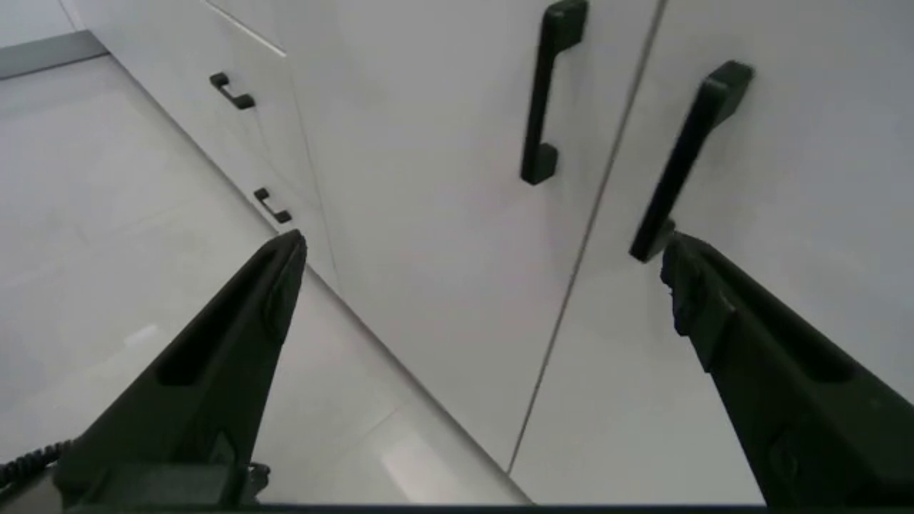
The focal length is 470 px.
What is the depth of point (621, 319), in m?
0.284
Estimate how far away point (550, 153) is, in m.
0.258
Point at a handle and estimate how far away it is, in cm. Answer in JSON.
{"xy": [724, 84], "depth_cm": 15.6}
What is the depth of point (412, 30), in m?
0.318
